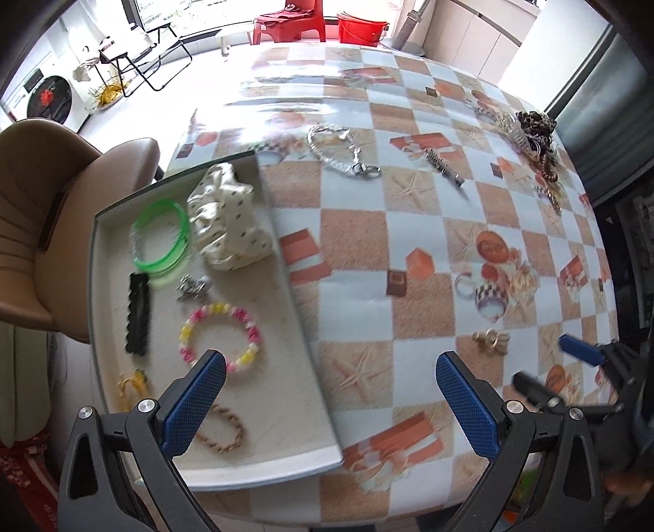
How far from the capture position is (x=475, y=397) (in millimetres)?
72

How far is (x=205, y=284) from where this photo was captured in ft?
0.682

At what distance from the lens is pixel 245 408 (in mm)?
189

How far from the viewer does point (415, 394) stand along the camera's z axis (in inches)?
8.14

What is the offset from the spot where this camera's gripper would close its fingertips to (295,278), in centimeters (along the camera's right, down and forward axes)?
(-3.1, -3.6, 9.7)

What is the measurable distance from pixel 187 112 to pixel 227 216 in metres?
1.391

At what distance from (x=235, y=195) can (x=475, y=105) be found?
17.89 inches

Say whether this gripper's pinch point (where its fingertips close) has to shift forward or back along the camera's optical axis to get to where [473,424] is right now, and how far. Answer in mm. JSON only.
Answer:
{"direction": "back", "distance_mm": 62}

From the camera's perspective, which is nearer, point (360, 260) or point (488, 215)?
point (360, 260)

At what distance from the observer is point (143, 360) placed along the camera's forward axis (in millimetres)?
188

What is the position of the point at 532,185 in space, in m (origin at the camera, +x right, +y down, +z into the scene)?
(0.332, -0.155, 0.292)

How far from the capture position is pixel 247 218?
181 millimetres

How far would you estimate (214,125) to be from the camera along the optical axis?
271 mm

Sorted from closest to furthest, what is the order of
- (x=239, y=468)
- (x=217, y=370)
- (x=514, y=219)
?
(x=217, y=370) → (x=239, y=468) → (x=514, y=219)

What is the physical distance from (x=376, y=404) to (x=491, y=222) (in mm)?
248

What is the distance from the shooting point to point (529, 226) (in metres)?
0.269

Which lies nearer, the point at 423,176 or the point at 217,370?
the point at 217,370

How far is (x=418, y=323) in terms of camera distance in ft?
0.736

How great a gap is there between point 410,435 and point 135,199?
0.371 meters

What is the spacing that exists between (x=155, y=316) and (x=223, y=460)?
151mm

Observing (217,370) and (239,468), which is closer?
(217,370)

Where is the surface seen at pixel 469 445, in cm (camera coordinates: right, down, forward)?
(14.5, 17.3, 19.1)

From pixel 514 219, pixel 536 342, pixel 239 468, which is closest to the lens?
pixel 239 468

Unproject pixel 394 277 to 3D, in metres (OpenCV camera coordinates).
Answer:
(0.061, -0.002, 0.234)

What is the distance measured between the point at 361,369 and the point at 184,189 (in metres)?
0.252

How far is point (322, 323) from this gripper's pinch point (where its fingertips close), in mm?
88

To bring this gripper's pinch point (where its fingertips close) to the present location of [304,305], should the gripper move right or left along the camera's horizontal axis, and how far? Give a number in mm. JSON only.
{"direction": "left", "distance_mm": 22}
